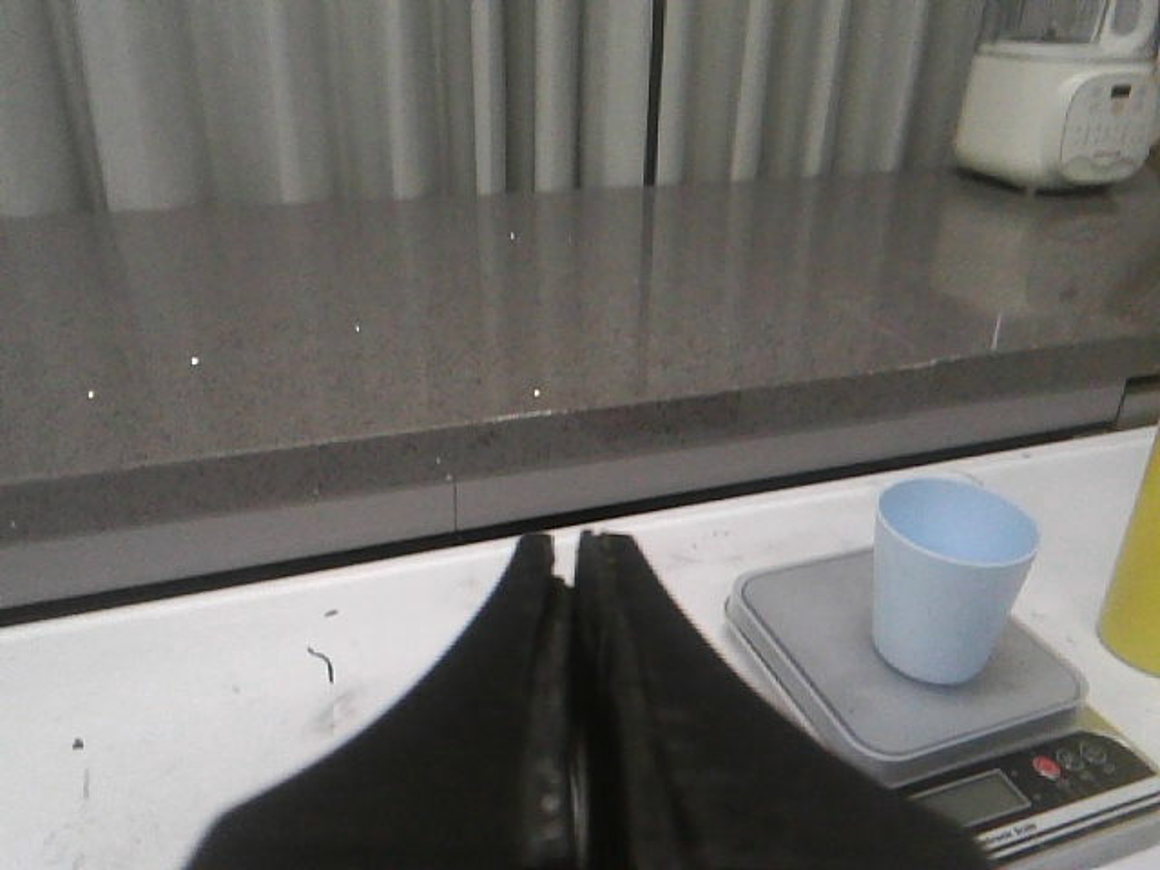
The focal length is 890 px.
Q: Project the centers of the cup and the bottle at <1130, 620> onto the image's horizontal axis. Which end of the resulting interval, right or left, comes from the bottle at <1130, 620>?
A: right
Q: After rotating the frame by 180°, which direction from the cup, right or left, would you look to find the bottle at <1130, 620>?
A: left
